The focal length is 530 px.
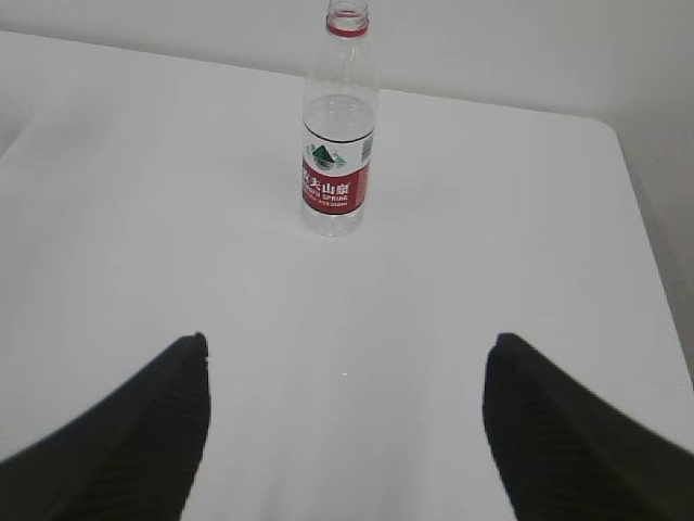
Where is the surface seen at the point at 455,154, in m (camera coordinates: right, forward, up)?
(0.124, 0.623, 0.101)

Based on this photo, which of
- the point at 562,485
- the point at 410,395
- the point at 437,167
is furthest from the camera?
the point at 437,167

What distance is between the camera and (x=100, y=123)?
603mm

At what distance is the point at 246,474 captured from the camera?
37.2 cm

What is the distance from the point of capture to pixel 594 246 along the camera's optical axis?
0.55 metres

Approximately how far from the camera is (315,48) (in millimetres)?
686

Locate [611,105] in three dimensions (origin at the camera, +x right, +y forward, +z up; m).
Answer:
(0.335, 0.688, 0.173)

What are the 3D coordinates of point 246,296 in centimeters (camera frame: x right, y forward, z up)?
(-9.1, 46.9, -4.9)

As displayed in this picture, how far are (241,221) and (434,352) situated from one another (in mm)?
225

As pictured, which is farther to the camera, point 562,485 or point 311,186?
point 311,186

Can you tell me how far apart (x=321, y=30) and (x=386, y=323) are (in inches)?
15.61

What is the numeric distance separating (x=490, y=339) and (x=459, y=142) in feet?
0.88

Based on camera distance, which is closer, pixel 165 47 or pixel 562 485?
pixel 562 485

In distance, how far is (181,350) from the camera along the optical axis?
10.5 centimetres

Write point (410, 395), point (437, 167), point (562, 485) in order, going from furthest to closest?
point (437, 167) > point (410, 395) > point (562, 485)

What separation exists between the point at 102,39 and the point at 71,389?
0.52 m

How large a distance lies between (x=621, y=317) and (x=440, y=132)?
29.1 cm

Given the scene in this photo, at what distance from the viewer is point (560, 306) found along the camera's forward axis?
0.49 meters

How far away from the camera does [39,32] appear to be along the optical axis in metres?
0.73

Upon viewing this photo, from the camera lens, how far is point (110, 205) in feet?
1.72

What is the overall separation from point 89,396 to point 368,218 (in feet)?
0.96

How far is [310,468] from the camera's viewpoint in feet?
1.24

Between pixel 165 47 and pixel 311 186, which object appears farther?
pixel 165 47
